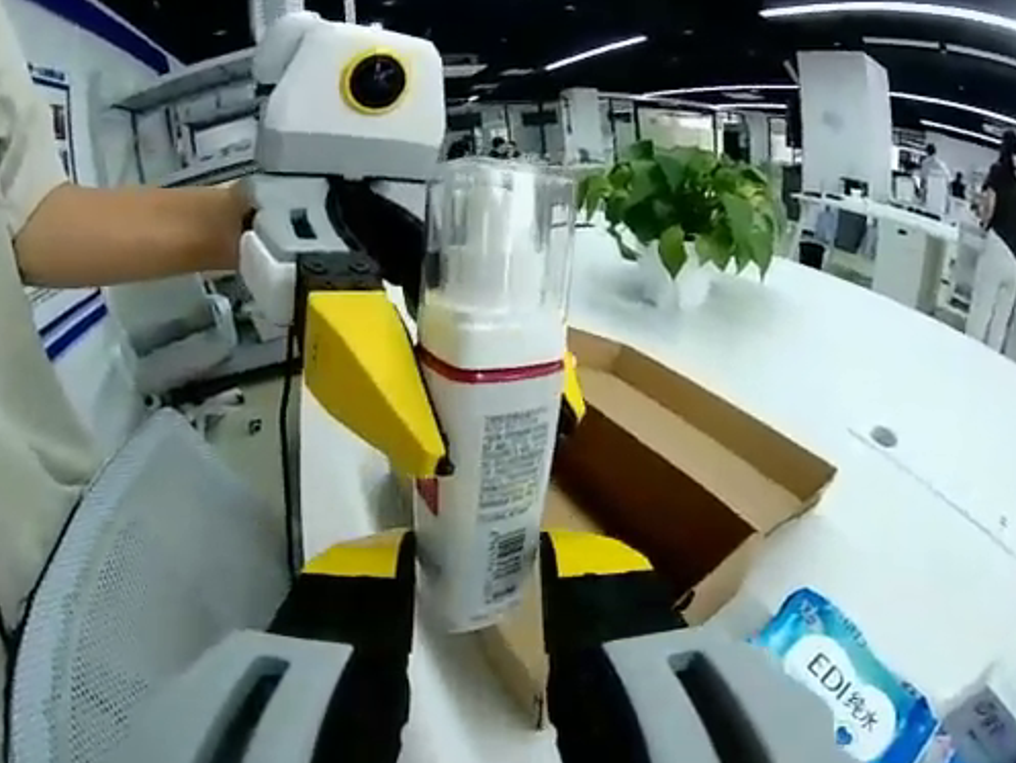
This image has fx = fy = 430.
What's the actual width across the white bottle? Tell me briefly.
Best guess: 2.6 cm.
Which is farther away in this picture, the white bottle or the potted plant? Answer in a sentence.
The potted plant, it's more distant.
